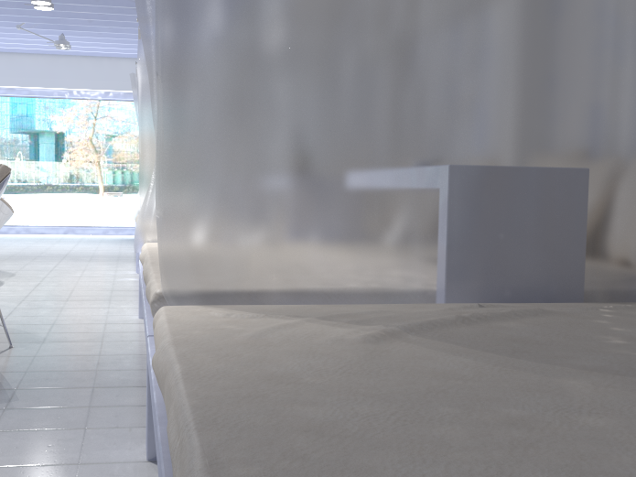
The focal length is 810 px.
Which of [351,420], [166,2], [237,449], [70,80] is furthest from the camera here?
[70,80]

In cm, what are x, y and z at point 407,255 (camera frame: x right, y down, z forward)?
(23, 5, 215)

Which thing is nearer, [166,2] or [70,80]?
[166,2]

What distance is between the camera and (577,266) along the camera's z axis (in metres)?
2.28

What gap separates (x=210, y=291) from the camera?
1.99 metres

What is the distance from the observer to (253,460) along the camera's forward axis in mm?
814

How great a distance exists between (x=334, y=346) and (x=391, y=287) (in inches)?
31.2

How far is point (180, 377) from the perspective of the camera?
3.82 feet

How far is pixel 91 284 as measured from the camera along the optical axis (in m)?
5.53

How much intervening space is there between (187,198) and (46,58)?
968 cm

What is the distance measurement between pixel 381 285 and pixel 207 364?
0.97 m

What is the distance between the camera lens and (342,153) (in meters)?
2.08

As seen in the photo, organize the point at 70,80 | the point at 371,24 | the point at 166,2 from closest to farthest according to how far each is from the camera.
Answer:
the point at 166,2 → the point at 371,24 → the point at 70,80

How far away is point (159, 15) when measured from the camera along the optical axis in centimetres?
196

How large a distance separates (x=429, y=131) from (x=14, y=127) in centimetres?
1151

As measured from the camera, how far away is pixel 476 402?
3.52ft

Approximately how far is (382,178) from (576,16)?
69 cm

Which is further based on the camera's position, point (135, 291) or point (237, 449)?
point (135, 291)

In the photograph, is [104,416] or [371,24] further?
[104,416]

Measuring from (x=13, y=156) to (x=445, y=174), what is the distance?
1151cm

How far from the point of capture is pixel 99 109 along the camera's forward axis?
12697 millimetres

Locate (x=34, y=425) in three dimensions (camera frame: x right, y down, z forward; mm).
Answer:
(-797, 525, 2235)

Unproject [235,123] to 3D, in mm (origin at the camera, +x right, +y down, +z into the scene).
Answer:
(-209, -292, 2045)
